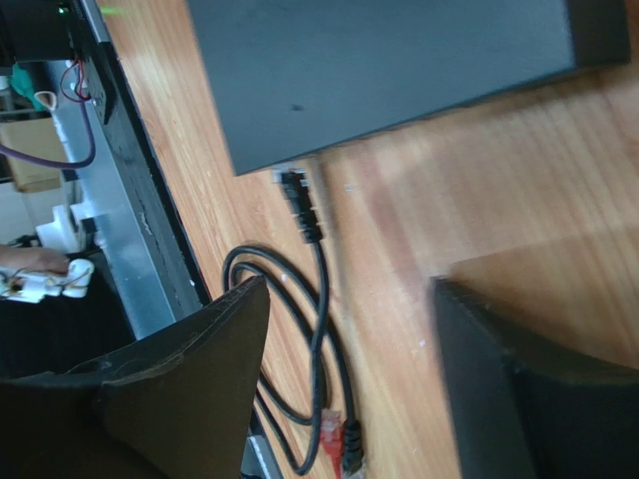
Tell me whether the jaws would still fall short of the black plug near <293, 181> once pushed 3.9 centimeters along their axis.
Yes
